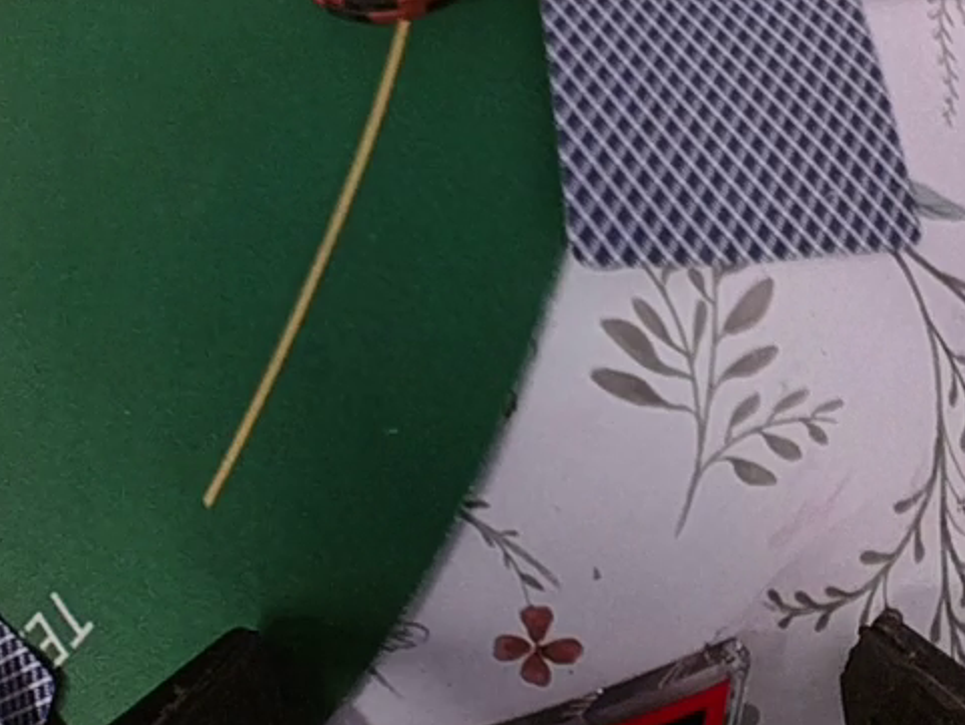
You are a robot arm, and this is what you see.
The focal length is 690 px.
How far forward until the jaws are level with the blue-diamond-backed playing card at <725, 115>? Along the gripper's pointing direction, the blue-diamond-backed playing card at <725, 115> lies ahead of the fingertips by 54 millimetres.
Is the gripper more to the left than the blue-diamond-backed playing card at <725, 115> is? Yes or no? yes
